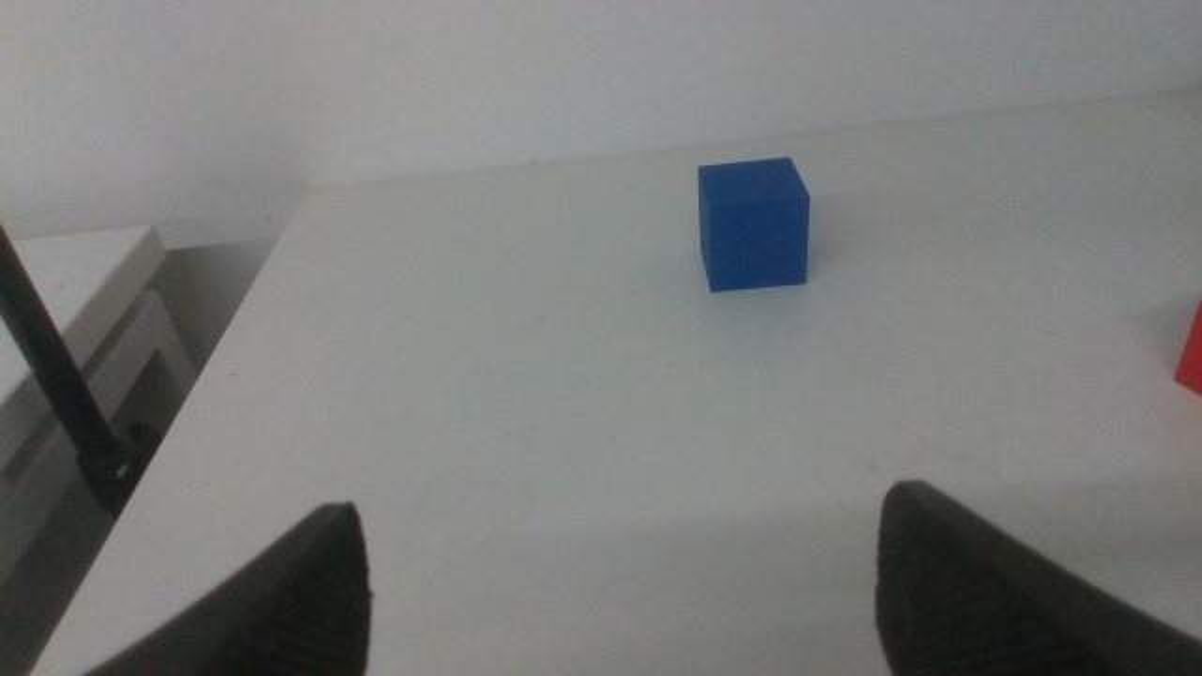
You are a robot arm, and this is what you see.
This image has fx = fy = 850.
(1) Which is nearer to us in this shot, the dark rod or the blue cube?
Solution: The blue cube, by the look of it.
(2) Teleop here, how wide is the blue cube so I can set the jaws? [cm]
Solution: Somewhere near 5.2 centimetres.
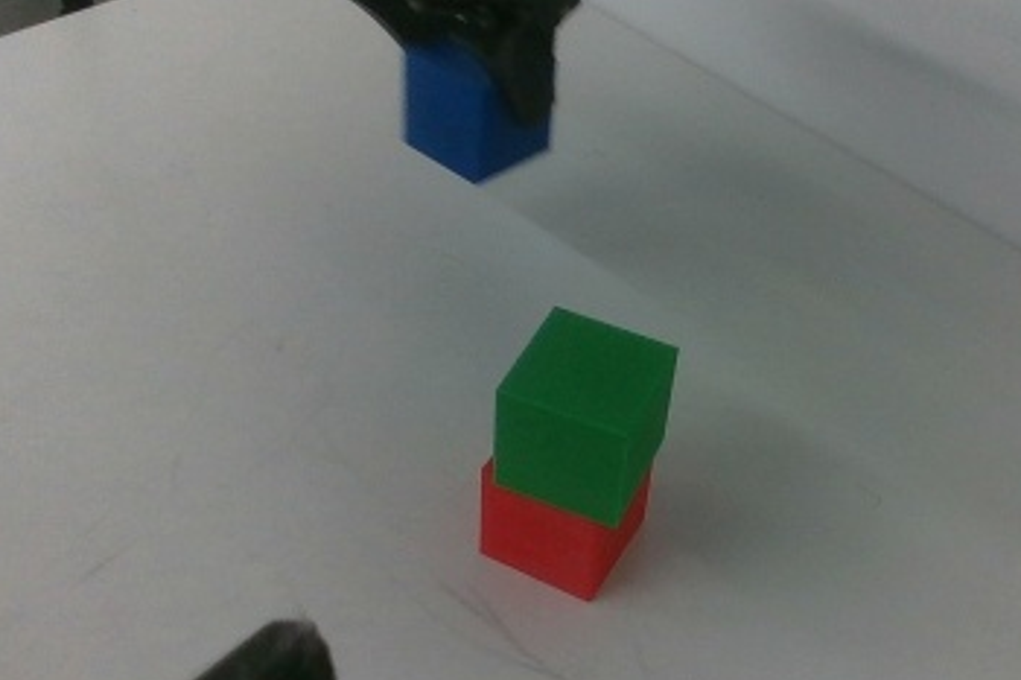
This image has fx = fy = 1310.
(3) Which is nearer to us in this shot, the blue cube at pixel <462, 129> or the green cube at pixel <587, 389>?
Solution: The green cube, by the look of it.
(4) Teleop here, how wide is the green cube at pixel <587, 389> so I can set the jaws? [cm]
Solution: Somewhere near 6.5 centimetres.
